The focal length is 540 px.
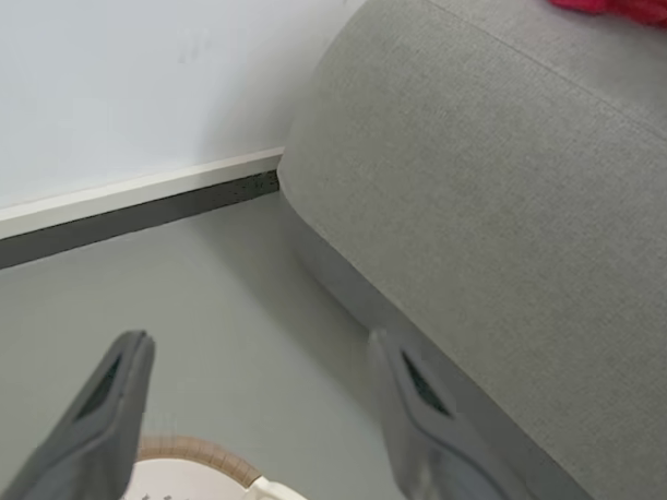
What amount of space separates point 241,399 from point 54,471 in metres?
0.451

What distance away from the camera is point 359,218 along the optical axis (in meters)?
0.511

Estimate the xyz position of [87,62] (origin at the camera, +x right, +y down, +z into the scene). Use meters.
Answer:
(-0.213, -0.165, 0.451)

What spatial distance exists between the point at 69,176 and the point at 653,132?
0.483m

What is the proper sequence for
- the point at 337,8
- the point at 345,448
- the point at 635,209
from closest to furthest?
the point at 635,209 → the point at 345,448 → the point at 337,8

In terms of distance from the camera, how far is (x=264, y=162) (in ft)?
2.326

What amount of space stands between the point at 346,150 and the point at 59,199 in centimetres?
28.8

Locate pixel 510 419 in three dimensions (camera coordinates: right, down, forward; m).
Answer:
(0.148, 0.144, 0.465)

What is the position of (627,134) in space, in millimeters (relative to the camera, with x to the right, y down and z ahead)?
(191, -75, 388)

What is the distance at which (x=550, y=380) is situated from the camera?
426 millimetres

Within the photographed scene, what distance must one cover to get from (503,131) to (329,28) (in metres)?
0.321

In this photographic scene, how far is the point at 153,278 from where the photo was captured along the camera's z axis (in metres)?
0.570

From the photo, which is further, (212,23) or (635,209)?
(212,23)

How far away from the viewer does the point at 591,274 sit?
39.2 centimetres

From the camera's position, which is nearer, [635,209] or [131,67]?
[635,209]

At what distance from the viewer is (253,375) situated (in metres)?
0.526

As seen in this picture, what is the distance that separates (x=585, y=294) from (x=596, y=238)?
0.039 m

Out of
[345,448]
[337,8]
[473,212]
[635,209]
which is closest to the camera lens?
[635,209]

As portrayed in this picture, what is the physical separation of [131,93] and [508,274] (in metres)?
0.375

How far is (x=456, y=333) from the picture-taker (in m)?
0.473

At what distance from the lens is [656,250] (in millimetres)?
370

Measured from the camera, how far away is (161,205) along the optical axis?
24.44 inches
